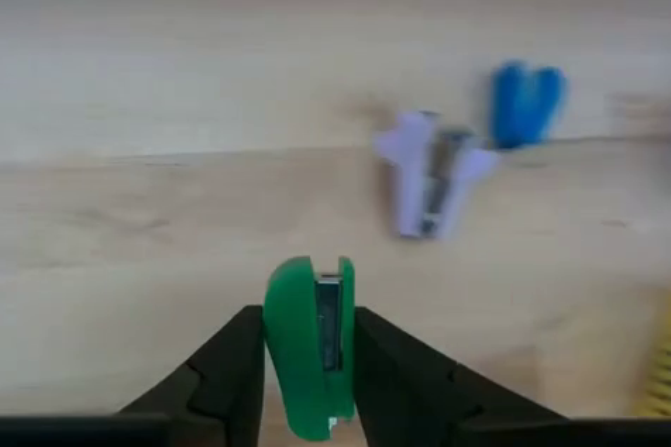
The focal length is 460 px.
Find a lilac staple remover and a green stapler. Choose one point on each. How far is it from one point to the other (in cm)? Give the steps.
Lilac staple remover: pixel (430, 172), depth ≈ 20.3 cm
Green stapler: pixel (310, 346), depth ≈ 9.7 cm
Offset in the image plane ≈ 8.3 cm
Depth offset = 20.3 - 9.7 = 10.6 cm
Total distance = √(offset in the image plane² + depth offset²) = √(8.3² + 10.6²) = 13.5 cm
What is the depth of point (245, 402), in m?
0.069
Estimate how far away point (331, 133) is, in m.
0.206
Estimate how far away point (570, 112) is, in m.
0.232
